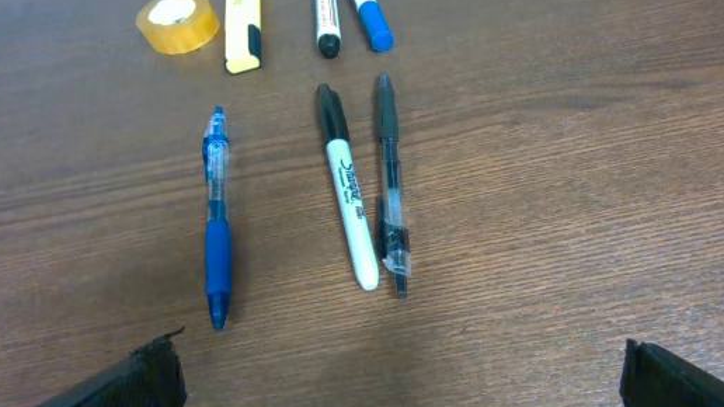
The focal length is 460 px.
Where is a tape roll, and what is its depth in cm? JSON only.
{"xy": [178, 24], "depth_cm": 32.2}
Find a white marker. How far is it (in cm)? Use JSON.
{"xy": [334, 128], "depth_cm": 25.6}
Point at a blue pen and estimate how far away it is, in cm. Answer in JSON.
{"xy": [216, 143], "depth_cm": 26.4}
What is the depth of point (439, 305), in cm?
20.0
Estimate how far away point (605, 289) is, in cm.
19.3
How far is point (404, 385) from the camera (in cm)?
18.4
